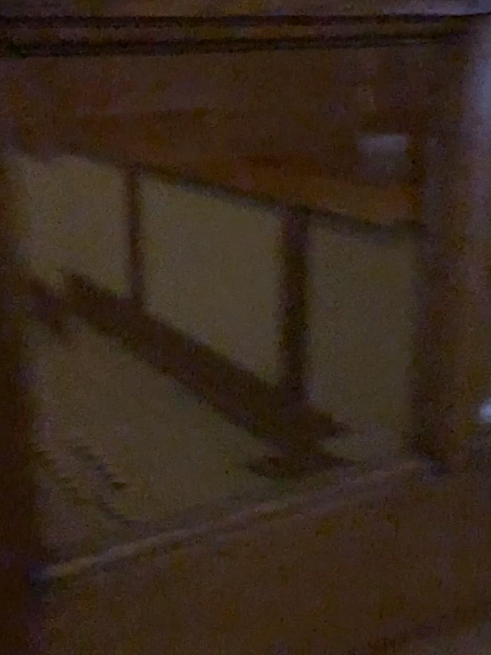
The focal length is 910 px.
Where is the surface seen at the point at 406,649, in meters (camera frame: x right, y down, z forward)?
(0.14, 0.27, 0.77)

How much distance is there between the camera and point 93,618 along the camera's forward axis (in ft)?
1.99

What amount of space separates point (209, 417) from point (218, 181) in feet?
2.98

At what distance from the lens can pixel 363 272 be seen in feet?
8.33

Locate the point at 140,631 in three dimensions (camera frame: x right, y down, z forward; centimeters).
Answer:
(-7, 21, 63)

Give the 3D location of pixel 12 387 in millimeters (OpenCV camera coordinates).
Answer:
(-122, 31, 474)

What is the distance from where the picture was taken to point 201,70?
3058 millimetres

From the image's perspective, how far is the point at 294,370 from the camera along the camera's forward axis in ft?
9.60

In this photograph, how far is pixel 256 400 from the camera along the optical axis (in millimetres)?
3119

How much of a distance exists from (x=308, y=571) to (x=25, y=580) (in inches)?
9.6

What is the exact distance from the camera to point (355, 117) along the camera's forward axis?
2386 mm

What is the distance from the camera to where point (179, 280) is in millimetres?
3434

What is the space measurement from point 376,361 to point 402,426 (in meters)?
1.80

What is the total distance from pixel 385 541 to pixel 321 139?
75.3 inches

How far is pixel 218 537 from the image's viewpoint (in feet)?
2.11

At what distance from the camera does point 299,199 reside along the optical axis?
2.71m
